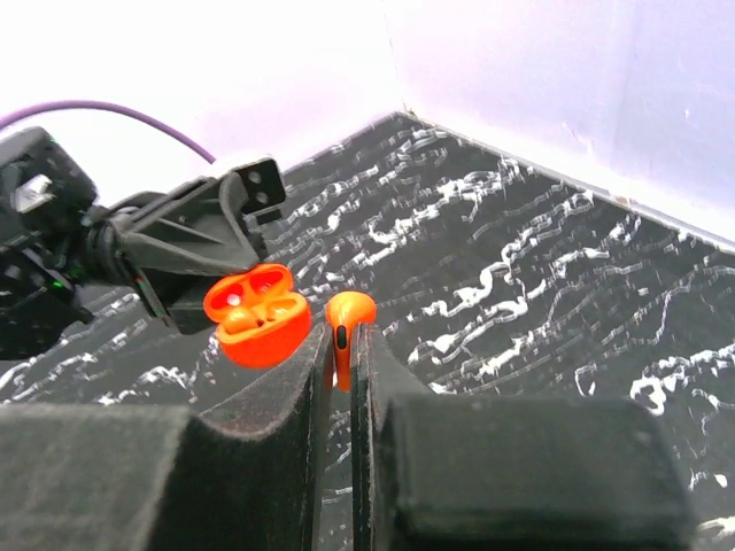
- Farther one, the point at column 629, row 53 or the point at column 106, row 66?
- the point at column 106, row 66
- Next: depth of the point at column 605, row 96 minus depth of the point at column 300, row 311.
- ~0.238 m
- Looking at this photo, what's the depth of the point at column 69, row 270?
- ~0.310 m
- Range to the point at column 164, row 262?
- ~0.253 m
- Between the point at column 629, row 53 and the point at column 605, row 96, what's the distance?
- ~0.051 m
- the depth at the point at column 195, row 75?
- ~0.601 m
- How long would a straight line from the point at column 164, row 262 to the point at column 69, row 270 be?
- ~0.109 m
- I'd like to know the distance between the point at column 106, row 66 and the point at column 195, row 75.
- ~0.105 m
